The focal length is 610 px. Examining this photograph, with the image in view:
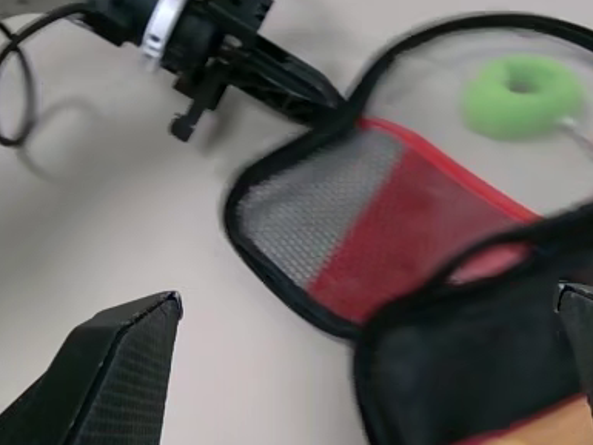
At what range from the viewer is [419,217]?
316 millimetres

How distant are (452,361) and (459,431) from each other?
0.031m

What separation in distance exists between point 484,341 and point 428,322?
2.5cm

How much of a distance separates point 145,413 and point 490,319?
0.707ft

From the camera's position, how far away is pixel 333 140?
0.352 metres

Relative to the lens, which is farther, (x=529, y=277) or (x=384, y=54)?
(x=384, y=54)

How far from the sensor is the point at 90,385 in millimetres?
68

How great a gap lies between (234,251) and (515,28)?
267 millimetres

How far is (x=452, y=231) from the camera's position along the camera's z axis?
308 mm

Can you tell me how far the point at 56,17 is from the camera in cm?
32.9

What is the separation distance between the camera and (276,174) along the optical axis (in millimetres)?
336

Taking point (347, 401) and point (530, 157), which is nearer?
point (347, 401)

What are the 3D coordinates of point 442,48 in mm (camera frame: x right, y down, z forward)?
(99, -118, 415)

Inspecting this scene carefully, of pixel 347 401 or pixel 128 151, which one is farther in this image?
pixel 128 151

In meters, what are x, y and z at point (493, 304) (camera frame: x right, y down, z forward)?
(0.090, 0.037, 0.275)

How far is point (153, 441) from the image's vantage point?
0.088m

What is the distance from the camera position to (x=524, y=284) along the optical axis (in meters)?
0.281

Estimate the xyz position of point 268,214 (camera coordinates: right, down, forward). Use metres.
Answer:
(-0.014, -0.004, 0.318)

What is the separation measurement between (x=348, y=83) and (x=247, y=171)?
0.105 metres

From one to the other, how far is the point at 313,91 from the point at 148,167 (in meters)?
0.104

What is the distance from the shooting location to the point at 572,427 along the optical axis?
0.235 meters
